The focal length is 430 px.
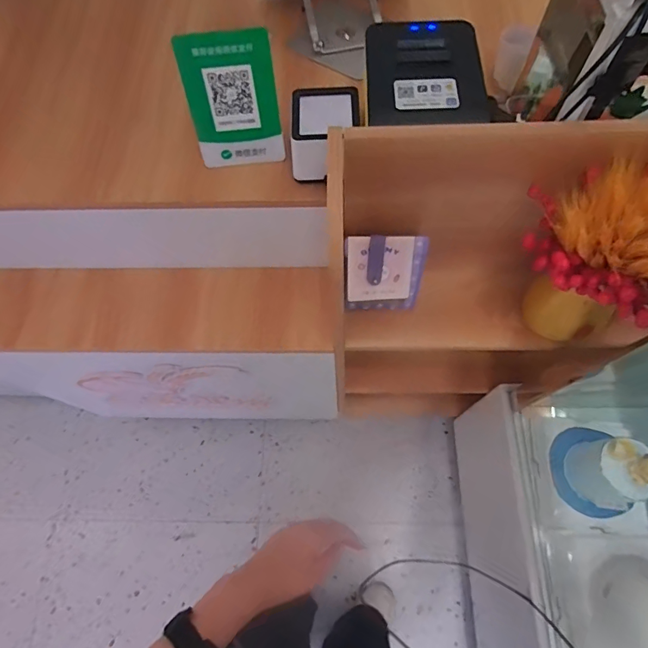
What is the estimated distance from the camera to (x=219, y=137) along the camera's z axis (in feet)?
1.935

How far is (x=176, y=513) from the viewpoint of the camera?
1273 mm

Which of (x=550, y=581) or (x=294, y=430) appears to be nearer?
(x=550, y=581)

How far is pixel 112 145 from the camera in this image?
2.089ft

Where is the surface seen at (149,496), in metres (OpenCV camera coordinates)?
(-0.519, 0.514, 1.292)

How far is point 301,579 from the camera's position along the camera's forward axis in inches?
17.18

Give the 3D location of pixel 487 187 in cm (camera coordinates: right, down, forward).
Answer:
(21.3, -17.7, 56.4)

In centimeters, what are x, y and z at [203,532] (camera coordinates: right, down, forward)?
(-34.7, 59.9, 124.6)

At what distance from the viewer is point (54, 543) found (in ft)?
4.145

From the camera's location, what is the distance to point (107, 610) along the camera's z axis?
1.182 m

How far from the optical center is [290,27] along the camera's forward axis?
2.430 ft

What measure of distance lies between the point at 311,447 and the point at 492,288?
836 mm

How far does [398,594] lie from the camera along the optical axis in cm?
115.0

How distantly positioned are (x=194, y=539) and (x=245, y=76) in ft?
3.893

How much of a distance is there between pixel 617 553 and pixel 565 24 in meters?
0.800

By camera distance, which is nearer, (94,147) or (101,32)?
(94,147)

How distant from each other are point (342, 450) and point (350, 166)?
0.993m

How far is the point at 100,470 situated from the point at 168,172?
1.070m

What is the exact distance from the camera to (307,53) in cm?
73.0

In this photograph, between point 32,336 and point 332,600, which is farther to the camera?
point 332,600

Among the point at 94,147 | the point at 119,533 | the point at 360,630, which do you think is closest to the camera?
the point at 94,147

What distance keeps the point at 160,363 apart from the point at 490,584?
0.956m

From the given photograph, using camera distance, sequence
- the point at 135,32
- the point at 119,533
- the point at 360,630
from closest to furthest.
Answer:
the point at 135,32, the point at 360,630, the point at 119,533
